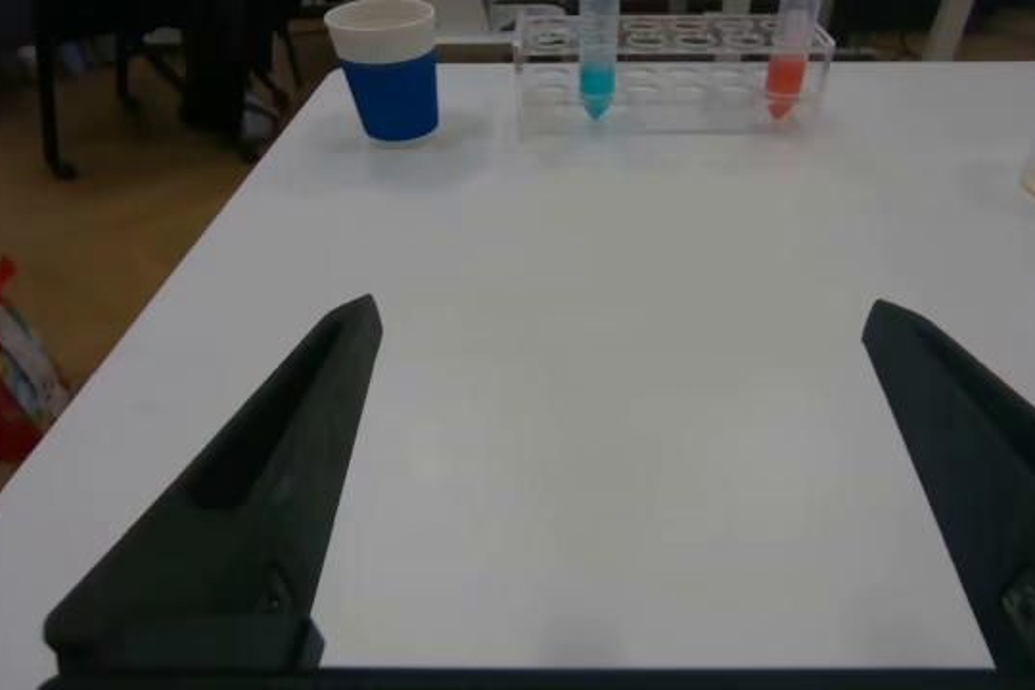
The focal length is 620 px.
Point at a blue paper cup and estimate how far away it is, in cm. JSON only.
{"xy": [382, 29], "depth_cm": 41.2}
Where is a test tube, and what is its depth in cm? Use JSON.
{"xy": [595, 27], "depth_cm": 44.5}
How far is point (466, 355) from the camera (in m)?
0.319
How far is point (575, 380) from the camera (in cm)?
30.6
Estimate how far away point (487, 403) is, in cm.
29.6
